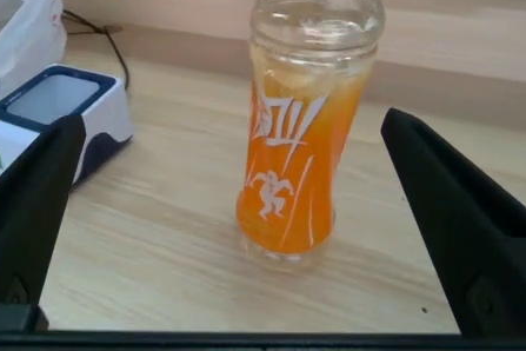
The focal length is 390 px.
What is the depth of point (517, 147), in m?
0.38
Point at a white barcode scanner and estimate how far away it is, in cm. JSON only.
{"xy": [66, 91], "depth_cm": 36.2}
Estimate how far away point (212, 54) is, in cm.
57.6
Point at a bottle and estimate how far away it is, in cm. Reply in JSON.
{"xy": [318, 14], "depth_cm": 17.5}
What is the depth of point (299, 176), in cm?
22.4
